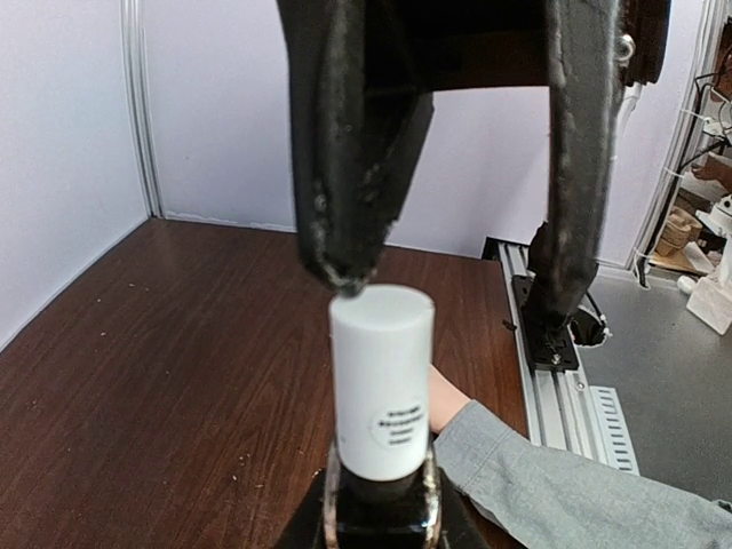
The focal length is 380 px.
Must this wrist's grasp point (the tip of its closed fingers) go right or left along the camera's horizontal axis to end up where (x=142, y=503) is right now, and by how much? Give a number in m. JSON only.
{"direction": "left", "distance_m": 0.211}

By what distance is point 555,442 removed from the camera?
350 millimetres

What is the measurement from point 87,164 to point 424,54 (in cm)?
71.1

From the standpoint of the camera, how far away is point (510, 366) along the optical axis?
444 millimetres

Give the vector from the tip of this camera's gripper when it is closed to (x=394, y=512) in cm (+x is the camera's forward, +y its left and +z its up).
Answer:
(-3.4, -0.2, 1.4)

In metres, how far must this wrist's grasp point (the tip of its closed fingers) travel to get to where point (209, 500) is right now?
0.275

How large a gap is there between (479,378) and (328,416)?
0.583 feet

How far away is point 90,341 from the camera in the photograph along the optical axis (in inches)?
16.33

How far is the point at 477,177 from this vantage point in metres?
0.627

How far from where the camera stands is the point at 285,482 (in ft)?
1.009

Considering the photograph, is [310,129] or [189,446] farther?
[189,446]

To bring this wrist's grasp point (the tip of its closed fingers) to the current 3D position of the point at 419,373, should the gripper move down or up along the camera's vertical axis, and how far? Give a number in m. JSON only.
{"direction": "up", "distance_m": 0.040}

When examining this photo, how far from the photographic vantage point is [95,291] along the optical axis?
50.0 cm

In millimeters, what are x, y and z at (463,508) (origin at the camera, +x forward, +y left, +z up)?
(70, -18, -47)

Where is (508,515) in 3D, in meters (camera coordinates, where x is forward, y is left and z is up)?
(0.260, -0.107, -0.184)

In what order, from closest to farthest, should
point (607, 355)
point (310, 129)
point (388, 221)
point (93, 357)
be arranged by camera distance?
point (310, 129)
point (388, 221)
point (93, 357)
point (607, 355)

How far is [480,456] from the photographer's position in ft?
0.975

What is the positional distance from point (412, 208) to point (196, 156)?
0.436 m

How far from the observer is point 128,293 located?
1.656 feet

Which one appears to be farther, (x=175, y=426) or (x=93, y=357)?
(x=93, y=357)

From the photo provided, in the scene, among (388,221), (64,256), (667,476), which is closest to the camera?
(388,221)

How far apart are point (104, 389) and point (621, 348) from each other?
0.678 m

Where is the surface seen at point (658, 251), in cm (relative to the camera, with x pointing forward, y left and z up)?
(71.7, -64.6, 8.2)

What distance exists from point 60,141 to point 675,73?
3.397 feet

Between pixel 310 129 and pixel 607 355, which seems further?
pixel 607 355

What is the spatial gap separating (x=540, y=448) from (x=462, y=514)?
0.282 m

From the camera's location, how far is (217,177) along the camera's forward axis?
695 millimetres
